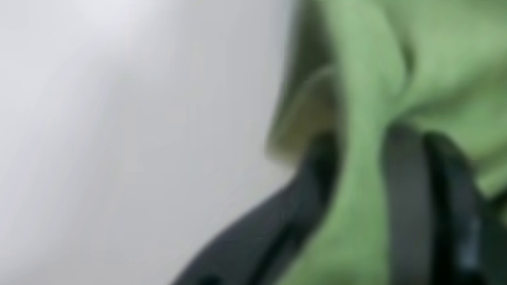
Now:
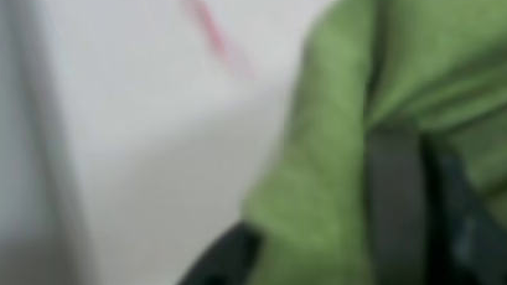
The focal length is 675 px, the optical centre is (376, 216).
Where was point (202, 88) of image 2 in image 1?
out of view
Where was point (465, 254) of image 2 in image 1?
on the gripper
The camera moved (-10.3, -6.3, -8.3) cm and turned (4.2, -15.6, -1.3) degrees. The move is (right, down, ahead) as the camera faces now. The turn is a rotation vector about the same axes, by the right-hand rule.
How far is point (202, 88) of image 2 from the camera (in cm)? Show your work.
In image 1: out of view, so can't triangulate
Depth by eye ≈ 42.1 cm
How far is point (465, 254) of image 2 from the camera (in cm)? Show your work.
In image 1: it moves with the camera, so can't triangulate
Depth by eye ≈ 9.3 cm
